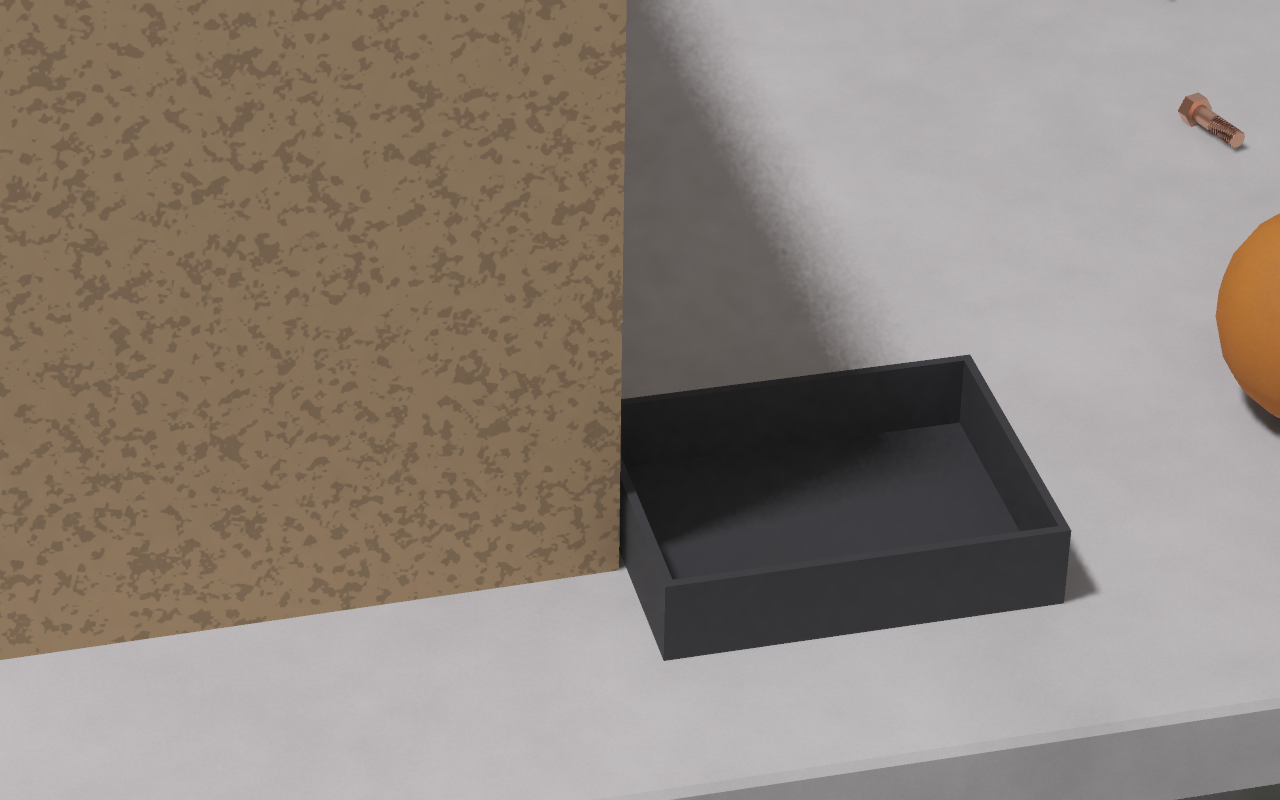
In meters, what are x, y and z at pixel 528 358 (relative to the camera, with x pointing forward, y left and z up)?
(0.934, 0.029, 0.011)

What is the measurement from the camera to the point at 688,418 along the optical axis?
1.012 metres

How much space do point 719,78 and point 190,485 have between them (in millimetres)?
335

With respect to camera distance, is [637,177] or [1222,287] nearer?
[1222,287]

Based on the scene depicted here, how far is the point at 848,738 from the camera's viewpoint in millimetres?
924

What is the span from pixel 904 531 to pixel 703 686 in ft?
0.280

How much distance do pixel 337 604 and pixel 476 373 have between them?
7.8 cm

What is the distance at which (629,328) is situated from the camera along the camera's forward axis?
1079mm

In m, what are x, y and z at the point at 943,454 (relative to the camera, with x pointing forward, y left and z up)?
(1.023, -0.086, -0.015)

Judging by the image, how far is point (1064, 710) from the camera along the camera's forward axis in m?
0.935

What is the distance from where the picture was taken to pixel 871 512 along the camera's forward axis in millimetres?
999

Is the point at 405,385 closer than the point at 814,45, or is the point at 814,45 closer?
the point at 405,385

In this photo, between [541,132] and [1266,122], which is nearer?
[541,132]

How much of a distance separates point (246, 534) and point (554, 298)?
0.102 metres

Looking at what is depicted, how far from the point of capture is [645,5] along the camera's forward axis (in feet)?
4.086

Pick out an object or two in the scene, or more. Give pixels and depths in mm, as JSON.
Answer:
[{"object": "tray", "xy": [831, 508], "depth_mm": 1001}]

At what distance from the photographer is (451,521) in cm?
95.8

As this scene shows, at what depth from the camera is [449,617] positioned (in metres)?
0.963
